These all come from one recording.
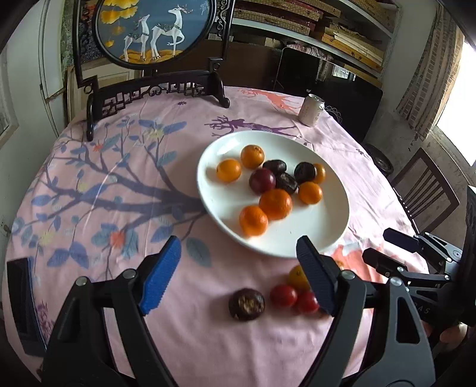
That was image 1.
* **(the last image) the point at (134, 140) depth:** 12.8in
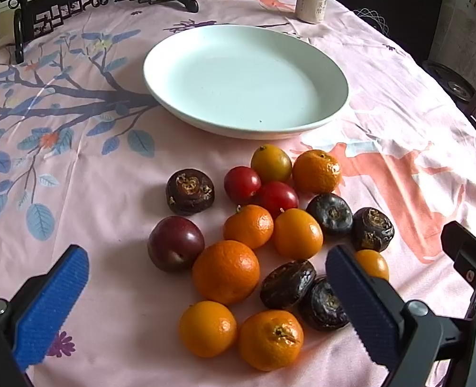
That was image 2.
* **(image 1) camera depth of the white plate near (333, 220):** 10.3in
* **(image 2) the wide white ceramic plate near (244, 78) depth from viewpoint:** 14.1in
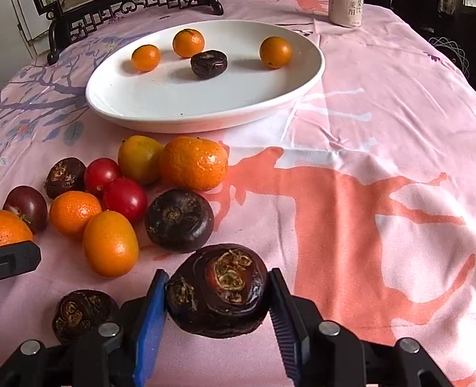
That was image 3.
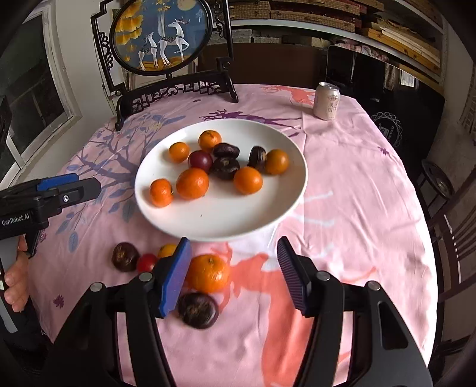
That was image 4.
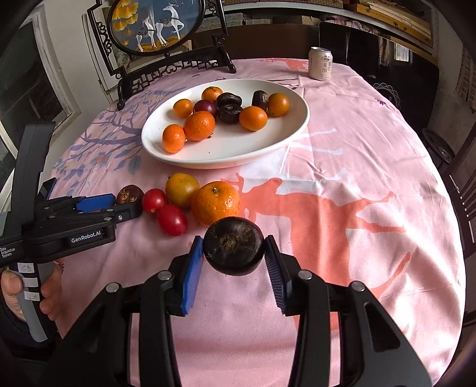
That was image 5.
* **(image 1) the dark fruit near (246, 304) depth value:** 6.5in
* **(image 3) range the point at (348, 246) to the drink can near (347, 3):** 17.6in
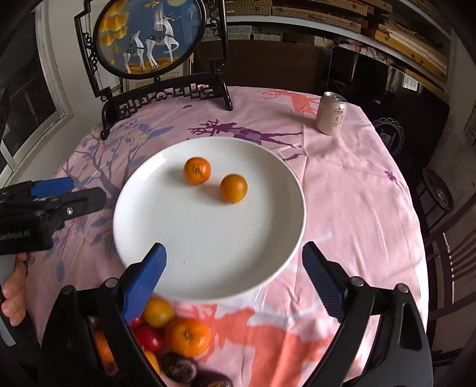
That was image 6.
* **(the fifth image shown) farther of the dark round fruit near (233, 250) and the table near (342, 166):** The table
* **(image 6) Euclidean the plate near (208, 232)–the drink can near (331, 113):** 13.3in
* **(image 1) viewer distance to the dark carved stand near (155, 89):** 15.7in
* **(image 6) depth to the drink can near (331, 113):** 12.7in
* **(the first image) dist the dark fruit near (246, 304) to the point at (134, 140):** 13.8in
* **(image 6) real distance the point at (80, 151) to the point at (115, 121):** 5.8in
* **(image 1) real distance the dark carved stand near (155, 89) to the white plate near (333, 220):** 20.0in
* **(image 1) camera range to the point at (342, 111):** 45.5in
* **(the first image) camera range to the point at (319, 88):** 41.0in
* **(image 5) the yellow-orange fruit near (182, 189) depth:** 6.8in
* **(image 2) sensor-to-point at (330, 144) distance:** 12.0in
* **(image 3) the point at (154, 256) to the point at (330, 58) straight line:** 12.2in
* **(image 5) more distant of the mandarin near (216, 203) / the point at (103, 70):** The point at (103, 70)
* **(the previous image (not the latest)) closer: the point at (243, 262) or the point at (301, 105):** The point at (243, 262)
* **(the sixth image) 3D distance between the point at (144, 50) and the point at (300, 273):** 22.7in
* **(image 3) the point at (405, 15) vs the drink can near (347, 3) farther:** The point at (405, 15)
